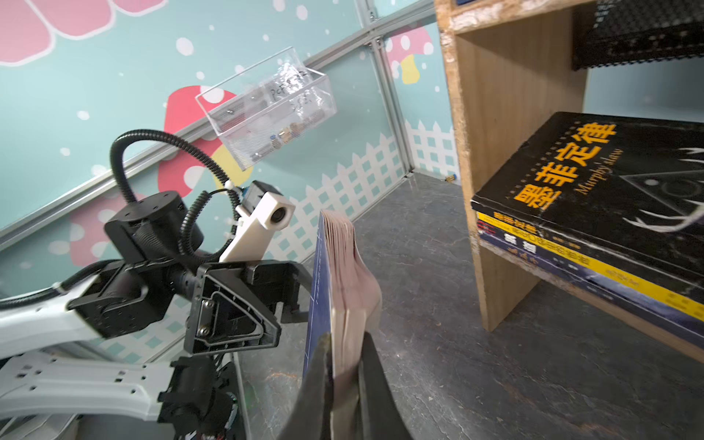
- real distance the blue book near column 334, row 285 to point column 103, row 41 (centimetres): 67
